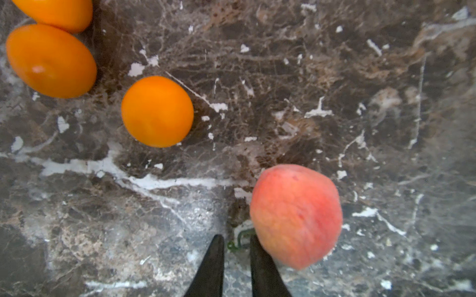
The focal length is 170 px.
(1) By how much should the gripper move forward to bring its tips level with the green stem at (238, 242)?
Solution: Projected onto the approach axis, the distance from the fingertips to the green stem at (238, 242) comes to 0.8 cm.
